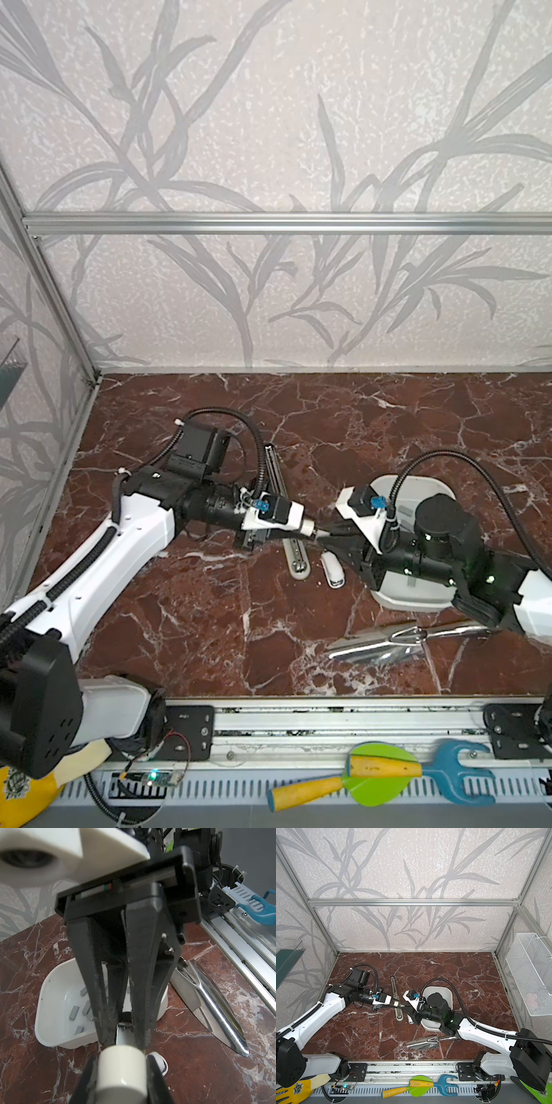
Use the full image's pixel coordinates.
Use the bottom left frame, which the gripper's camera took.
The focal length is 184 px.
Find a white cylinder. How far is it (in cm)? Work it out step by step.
Pixel: (121, 1084)
Endpoints: (96, 1084), (146, 1084)
Size in pixels = 146 − 96 = 50 px
Real size ≈ 2.0 cm
Distance = focal length × real size ÷ size in pixels = 184 × 2.0 ÷ 50 = 7.4 cm
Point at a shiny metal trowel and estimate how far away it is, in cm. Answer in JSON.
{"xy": [211, 1001], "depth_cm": 29.7}
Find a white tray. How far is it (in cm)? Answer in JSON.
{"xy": [44, 1024], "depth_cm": 33.9}
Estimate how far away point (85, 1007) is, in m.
0.39
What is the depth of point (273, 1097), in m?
0.22
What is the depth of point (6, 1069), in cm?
37.5
